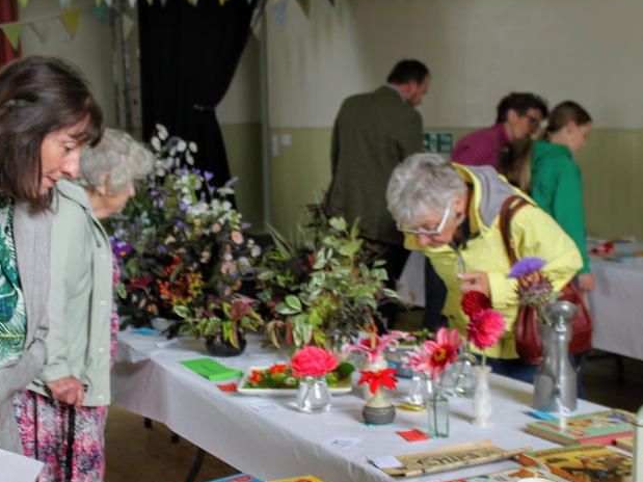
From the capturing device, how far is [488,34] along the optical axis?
7.10 metres

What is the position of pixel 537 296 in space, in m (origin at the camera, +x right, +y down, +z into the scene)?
(0.48, 0.13, 2.53)

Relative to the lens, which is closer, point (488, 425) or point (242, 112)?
point (488, 425)

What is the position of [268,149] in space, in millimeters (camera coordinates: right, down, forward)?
(-471, -810, 9916)

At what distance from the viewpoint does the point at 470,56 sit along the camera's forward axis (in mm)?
7308

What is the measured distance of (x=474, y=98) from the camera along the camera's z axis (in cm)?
728

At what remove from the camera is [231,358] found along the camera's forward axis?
327 cm

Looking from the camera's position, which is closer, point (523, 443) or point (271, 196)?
point (523, 443)

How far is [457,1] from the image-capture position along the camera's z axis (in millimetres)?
7371

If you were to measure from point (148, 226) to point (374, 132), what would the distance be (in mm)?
2400

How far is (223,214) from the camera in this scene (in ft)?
11.6

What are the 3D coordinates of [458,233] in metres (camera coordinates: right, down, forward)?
(0.36, -0.02, 2.97)

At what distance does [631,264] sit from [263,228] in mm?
5451

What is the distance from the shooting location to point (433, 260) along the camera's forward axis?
304cm

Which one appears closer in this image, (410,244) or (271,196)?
(410,244)

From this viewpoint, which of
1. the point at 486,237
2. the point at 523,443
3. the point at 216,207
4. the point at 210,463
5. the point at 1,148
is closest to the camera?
the point at 1,148

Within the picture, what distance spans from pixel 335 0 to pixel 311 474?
266 inches

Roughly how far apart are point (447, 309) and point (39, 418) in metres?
1.16

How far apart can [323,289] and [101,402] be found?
665 millimetres

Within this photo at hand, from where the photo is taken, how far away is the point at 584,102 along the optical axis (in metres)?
6.38

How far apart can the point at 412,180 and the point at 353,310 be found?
38 cm

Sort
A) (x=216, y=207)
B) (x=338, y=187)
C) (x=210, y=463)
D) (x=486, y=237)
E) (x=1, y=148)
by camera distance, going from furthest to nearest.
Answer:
(x=338, y=187), (x=210, y=463), (x=216, y=207), (x=486, y=237), (x=1, y=148)

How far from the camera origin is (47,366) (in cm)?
272
